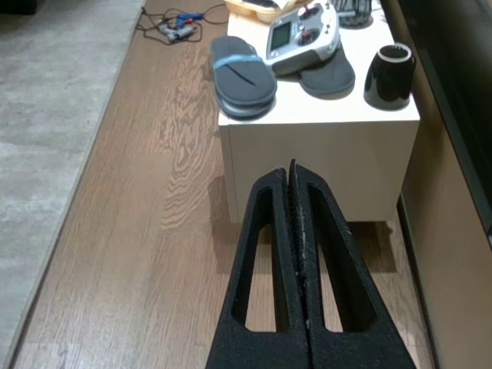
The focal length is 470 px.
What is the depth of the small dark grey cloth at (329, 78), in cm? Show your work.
Physical size ≈ 8.1 cm
Edges: (320, 63), (341, 96)
Apparent size = √((341 - 320)² + (96 - 63)²) = 39 px
Depth = focal length · physical size / apparent size = 470 · 8.1 / 39 = 97.6 cm
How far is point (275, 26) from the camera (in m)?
1.027
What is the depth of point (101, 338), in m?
1.040
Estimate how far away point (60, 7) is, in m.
2.078
